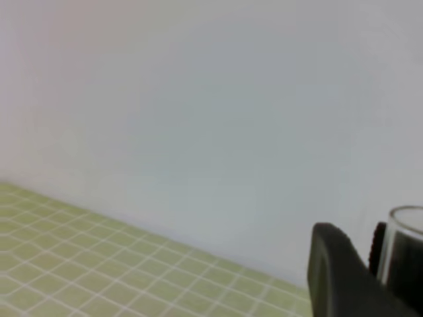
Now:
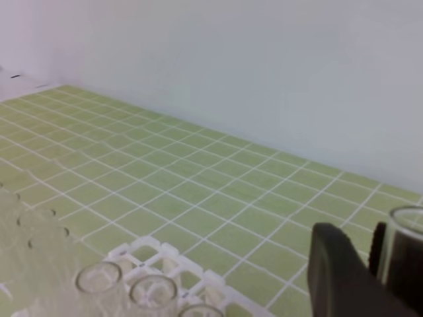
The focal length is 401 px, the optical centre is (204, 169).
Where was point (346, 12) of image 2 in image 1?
[243, 150]
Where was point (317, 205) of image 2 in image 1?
[226, 302]
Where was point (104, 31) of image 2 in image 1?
[33, 135]
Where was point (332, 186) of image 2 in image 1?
[237, 283]
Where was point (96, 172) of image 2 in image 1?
[31, 277]
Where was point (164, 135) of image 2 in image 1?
[91, 235]
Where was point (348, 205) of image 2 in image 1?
[250, 300]
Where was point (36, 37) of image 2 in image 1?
out of view
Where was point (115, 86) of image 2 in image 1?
[41, 183]
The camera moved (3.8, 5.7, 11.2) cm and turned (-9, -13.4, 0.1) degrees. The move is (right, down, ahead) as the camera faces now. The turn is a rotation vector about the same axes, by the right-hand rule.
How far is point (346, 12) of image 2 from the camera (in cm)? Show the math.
Match in image 1: (243, 150)
Lens distortion: small
Corrected for the turn = (243, 150) rotated by (9, 13.4, -0.1) degrees = (344, 83)
Shift in y = 83 − 12 = 71 px
Pixels from centre = 83 − 169 = -86 px
Depth = (focal length × move down − pixels from centre × move ahead) / shift = (401 × 5.7 − (-86) × 11.2) / 71 = (2285.7 − (-963.2)) / 71 = 3248.9 / 71 = 45.8 cm
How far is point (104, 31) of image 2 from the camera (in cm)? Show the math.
Match in image 1: (33, 135)
Lens distortion: small
Corrected for the turn = (33, 135) rotated by (9, 13.4, -0.1) degrees = (133, 75)
Shift in y = 75 − 31 = 44 px
Pixels from centre = 75 − 169 = -94 px
Depth = (focal length × move down − pixels from centre × move ahead) / shift = (401 × 5.7 − (-94) × 11.2) / 44 = (2285.7 − (-1052.8)) / 44 = 3338.5 / 44 = 75.9 cm
